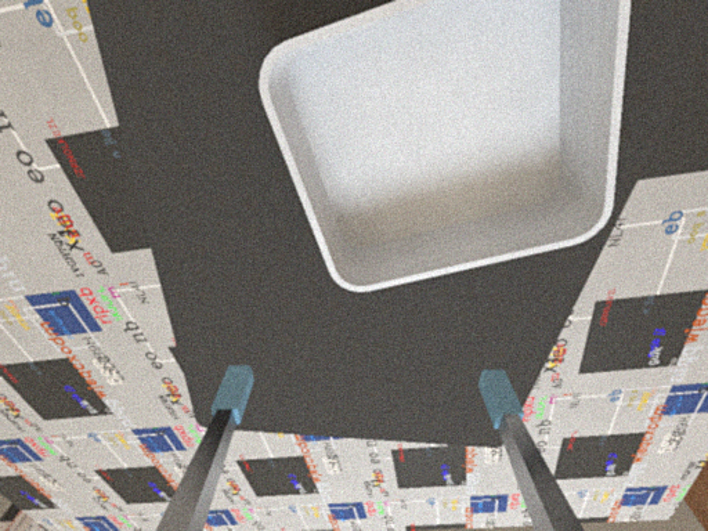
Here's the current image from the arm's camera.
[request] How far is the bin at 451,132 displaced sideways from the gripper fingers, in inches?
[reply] 2.5 inches right
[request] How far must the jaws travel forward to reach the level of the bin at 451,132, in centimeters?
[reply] 17.2 centimeters
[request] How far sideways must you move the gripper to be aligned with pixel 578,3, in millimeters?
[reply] 119 millimeters right
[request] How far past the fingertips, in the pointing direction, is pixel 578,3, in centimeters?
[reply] 14.8 centimeters
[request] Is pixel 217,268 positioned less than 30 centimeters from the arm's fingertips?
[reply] Yes
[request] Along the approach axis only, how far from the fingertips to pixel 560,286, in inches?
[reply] 6.9 inches
